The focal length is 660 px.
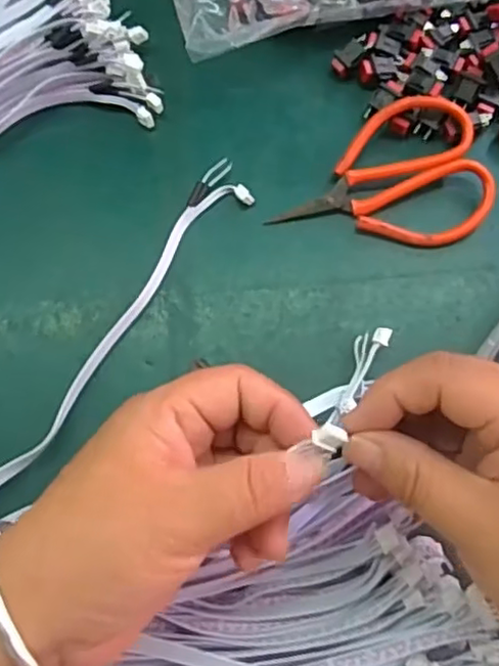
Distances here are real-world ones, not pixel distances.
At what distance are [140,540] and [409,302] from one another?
7.30 inches

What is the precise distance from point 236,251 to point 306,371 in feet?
0.239

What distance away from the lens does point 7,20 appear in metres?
0.356

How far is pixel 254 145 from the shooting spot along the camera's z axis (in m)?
0.358

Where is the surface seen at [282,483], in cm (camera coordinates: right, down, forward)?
(1.1, 5.0, 22.8)

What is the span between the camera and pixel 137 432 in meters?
0.232

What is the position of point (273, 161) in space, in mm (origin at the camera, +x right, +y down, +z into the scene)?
(13, -95, 359)

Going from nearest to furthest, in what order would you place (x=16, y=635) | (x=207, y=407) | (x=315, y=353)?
1. (x=16, y=635)
2. (x=207, y=407)
3. (x=315, y=353)

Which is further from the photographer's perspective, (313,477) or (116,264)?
(116,264)

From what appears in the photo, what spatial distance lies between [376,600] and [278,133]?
0.777 feet

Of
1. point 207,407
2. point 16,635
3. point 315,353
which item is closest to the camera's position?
point 16,635

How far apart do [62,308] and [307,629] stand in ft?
0.610

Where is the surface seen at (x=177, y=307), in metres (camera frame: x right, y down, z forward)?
(-0.036, -0.013, 0.338)

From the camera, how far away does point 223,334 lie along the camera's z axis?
0.335 metres

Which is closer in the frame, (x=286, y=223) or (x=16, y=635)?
(x=16, y=635)

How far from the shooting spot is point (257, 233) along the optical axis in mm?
348

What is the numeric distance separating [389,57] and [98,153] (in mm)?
172

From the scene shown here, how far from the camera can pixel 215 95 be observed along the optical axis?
36.1cm

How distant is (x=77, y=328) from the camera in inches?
13.20

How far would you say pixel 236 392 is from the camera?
0.813ft

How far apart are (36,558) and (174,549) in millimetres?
43

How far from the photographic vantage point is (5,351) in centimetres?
33.4
